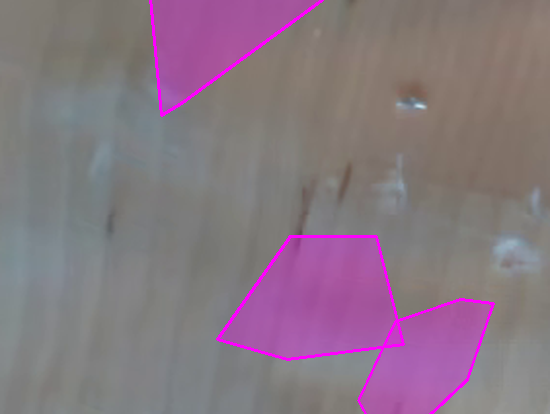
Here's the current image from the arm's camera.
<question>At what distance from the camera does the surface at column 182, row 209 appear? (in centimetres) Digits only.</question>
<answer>16.8</answer>
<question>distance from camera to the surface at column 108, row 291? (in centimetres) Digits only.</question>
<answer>17.2</answer>
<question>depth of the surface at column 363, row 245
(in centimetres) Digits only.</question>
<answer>16.7</answer>
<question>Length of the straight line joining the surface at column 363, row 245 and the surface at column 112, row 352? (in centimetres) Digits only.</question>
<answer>4.0</answer>
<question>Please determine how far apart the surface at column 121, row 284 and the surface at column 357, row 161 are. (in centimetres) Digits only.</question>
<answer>3.8</answer>
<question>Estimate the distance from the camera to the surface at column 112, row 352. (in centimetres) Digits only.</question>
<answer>17.4</answer>
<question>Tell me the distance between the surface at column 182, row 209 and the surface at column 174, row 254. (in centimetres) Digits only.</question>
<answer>0.7</answer>
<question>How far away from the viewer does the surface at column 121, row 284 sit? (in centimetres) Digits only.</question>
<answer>17.2</answer>
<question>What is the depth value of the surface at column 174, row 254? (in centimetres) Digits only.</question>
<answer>17.0</answer>
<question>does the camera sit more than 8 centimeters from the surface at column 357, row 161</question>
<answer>Yes.</answer>
